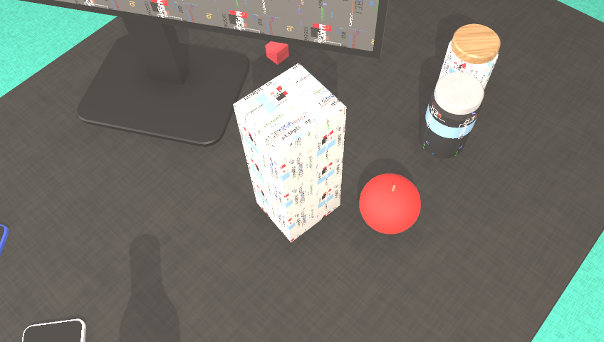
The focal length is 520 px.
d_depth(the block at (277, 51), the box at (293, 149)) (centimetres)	29
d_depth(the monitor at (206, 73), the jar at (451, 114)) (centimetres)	16
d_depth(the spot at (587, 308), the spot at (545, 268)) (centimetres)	83
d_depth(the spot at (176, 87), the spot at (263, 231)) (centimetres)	11
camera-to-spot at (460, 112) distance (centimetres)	59
